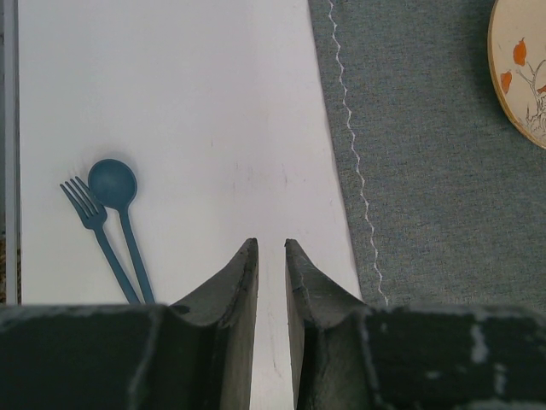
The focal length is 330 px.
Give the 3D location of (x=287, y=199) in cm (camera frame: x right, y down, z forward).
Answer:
(1.2, -0.6, 31.4)

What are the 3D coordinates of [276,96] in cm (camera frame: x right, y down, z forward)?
(0.1, -10.7, 32.4)

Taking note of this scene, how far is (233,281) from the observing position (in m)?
0.10

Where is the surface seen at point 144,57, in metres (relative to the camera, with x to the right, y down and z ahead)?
(-0.129, -0.146, 0.326)

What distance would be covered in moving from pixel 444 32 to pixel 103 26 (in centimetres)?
34.5

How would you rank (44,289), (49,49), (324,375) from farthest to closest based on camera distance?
1. (49,49)
2. (44,289)
3. (324,375)

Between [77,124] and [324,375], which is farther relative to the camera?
[77,124]

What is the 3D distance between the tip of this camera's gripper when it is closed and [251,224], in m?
0.16

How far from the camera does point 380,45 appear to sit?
332 mm

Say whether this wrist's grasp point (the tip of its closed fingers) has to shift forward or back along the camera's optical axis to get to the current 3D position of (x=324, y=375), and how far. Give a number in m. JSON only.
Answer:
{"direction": "back", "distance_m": 0.097}

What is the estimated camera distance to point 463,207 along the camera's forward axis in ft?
1.03

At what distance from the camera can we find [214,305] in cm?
7.7

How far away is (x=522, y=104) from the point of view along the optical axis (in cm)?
31.7

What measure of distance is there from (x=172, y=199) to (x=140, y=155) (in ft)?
0.17

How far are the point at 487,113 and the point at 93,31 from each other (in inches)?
15.77

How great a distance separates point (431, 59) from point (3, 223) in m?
0.48

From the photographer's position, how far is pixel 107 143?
0.32 metres

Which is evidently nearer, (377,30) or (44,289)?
(44,289)

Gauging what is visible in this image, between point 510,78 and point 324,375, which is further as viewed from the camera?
point 510,78

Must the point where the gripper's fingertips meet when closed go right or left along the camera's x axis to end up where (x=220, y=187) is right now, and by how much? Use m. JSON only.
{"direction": "left", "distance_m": 0.050}

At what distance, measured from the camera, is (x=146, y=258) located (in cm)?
30.5

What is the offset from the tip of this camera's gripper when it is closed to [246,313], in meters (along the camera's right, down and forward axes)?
(-0.005, 0.010, -0.061)

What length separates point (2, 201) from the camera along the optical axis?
0.35 m

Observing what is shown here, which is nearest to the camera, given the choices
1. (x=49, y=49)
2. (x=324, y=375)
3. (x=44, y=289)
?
(x=324, y=375)

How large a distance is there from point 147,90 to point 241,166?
12.0cm

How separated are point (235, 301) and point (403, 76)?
1.055 ft

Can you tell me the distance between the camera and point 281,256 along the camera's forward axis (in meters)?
0.31
